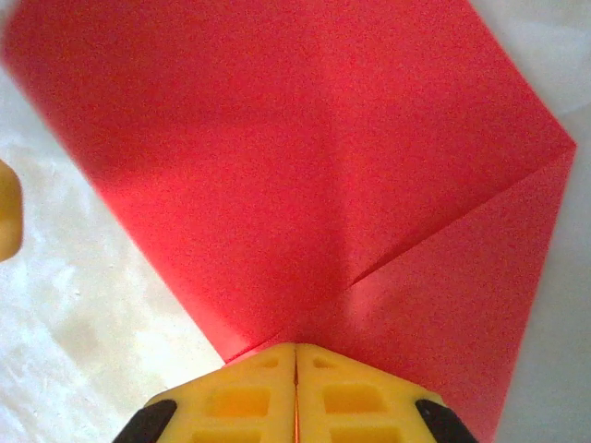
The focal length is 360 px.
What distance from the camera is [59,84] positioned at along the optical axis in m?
0.124

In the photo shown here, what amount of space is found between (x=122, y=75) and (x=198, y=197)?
1.82 inches

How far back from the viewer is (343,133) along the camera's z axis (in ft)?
0.270

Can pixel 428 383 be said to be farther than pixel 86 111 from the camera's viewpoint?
No

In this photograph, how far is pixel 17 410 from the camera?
0.161 meters

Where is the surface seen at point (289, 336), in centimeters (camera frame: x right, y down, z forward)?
(-0.2, 2.9, 9.4)

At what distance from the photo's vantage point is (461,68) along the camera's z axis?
2.77 inches

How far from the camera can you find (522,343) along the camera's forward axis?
0.072 metres

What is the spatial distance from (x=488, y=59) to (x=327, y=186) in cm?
4.1

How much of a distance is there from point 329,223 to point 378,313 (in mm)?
24

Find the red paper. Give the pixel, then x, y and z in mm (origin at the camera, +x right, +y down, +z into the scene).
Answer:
(305, 166), at (2, -14, 87)

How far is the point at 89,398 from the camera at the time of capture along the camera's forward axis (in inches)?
5.38

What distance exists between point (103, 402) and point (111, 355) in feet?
0.068

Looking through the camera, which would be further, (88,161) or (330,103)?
(88,161)

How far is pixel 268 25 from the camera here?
0.087 meters

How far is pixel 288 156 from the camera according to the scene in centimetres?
8.9

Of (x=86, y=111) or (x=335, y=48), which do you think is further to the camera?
(x=86, y=111)

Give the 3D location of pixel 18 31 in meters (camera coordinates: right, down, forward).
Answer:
(-0.100, -0.070, 0.130)
